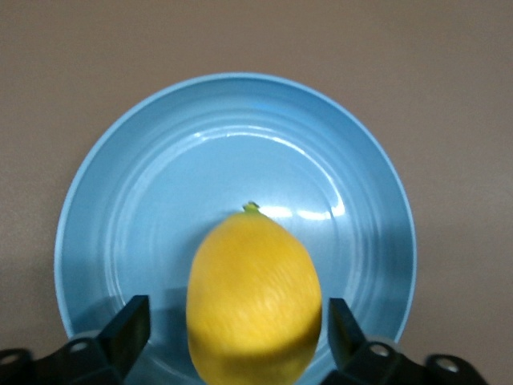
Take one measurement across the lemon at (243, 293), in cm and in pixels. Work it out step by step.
Physical span ≈ 6.1 cm
Edges: (187, 293), (321, 293)
Span in the image = 321 − 187 = 134 px
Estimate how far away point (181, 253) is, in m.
0.17
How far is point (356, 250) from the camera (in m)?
0.20
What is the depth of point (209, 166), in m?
0.19
